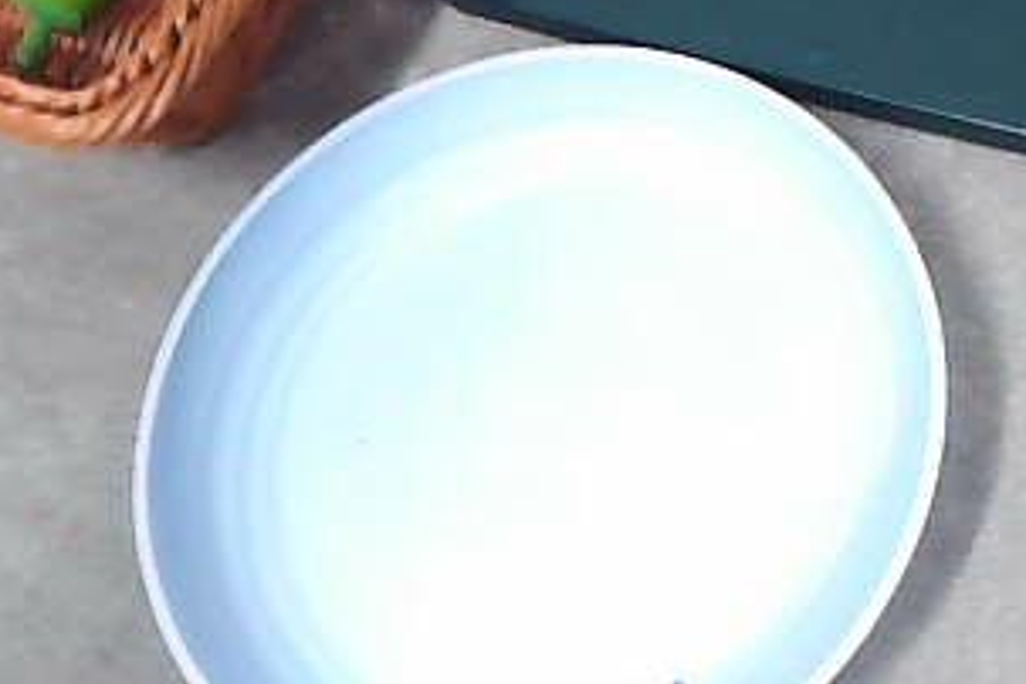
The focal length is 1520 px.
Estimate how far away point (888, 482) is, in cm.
35.3
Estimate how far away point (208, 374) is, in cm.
40.0
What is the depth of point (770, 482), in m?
0.362
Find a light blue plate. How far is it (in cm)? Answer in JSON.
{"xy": [540, 428], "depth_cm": 38.1}
